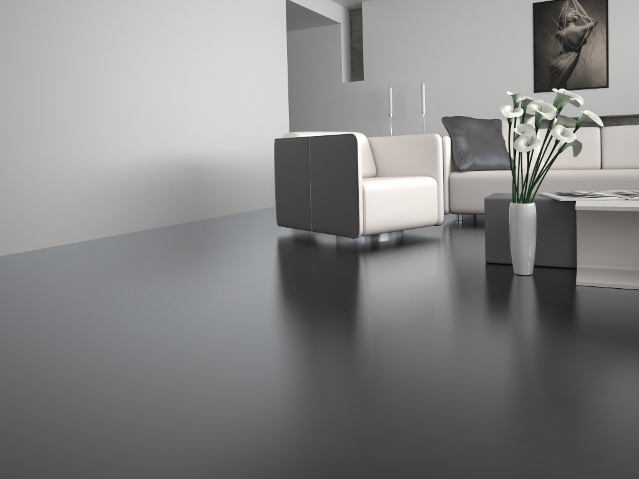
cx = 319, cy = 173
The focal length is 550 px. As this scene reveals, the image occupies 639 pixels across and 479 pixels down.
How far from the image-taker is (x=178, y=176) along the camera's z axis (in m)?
4.53

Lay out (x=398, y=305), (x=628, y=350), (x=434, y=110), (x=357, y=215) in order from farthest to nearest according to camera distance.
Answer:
(x=434, y=110)
(x=357, y=215)
(x=398, y=305)
(x=628, y=350)

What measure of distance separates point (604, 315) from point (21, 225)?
3133mm

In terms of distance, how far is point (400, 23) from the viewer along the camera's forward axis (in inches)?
271

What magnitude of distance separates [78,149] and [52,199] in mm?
380

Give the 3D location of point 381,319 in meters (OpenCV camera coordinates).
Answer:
(0.20, 0.48, 1.80)

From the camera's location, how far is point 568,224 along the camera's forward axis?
8.10ft

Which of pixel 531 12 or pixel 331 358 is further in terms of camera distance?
pixel 531 12

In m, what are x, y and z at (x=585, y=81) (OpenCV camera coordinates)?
(2.87, -1.00, 5.94)

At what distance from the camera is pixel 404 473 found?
0.93 m

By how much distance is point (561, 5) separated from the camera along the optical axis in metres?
6.02

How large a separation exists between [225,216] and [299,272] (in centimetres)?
255

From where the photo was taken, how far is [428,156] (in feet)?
11.9

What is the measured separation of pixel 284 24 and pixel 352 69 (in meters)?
1.75

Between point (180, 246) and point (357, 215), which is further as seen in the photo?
point (180, 246)

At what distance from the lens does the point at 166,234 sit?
12.9 ft

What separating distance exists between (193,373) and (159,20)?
355 centimetres

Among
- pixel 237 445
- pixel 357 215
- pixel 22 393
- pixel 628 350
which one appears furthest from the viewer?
pixel 357 215

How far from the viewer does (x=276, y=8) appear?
19.3ft

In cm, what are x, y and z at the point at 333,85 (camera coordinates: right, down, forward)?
(19, -118, 736)

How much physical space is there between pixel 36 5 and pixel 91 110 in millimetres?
734

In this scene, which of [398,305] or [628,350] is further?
[398,305]

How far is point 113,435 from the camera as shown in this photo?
1.09m
